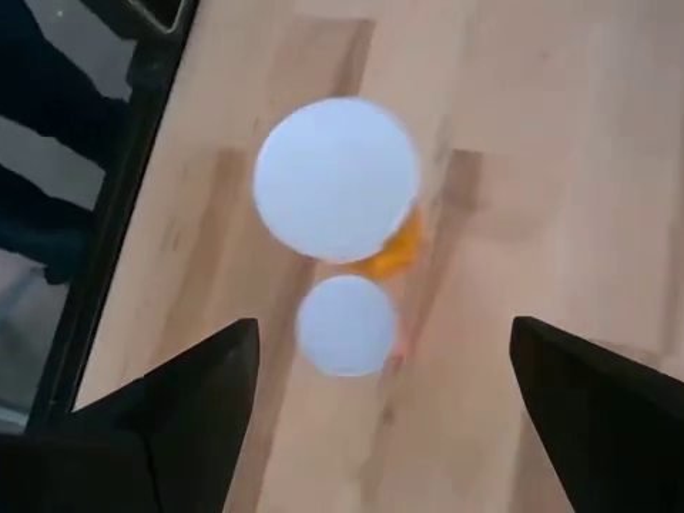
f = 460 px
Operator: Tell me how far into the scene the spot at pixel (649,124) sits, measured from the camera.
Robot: 16.6 centimeters
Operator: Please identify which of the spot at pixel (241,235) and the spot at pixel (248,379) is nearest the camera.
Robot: The spot at pixel (248,379)
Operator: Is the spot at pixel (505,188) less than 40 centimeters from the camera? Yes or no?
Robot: Yes
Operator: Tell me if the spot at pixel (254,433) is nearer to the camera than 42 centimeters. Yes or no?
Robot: Yes
